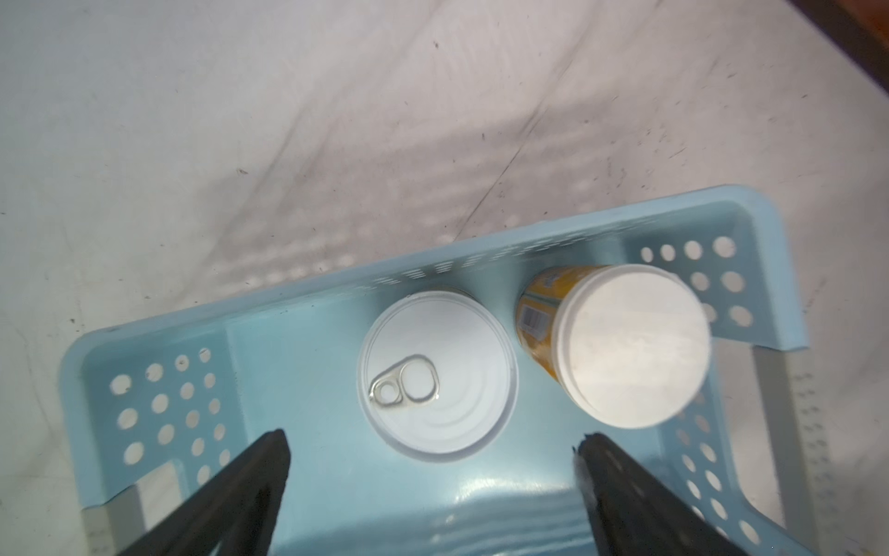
The estimated depth of the light blue perforated basket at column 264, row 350 from the camera is 206 mm.
The off-center distance of the light blue perforated basket from the gripper centerline is 114 mm left.
